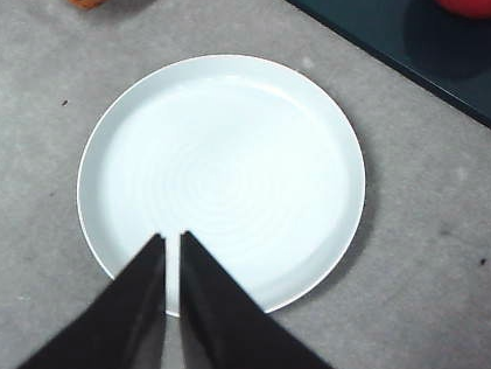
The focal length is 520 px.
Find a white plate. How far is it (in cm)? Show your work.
Position in the image: (229, 148)
Edge pixels: (77, 187), (364, 180)
Apparent size = √((364 − 77)² + (187 − 180)²) = 287 px
Real size ≈ 18.5 cm
Distance = focal length × real size / apparent size = 520 × 18.5 / 287 = 33.5 cm
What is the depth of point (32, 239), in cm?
36.2
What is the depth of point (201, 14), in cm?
43.3
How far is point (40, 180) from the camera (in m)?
0.384
